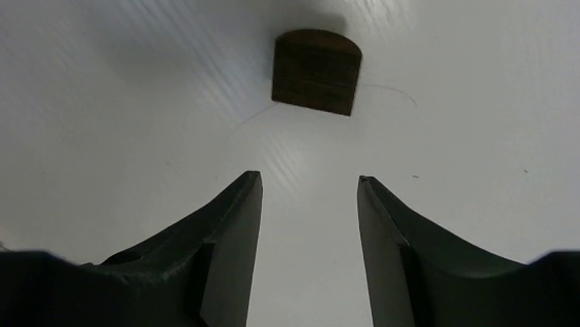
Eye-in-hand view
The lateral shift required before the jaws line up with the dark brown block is 0.005 meters to the right.
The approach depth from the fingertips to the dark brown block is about 0.045 meters.
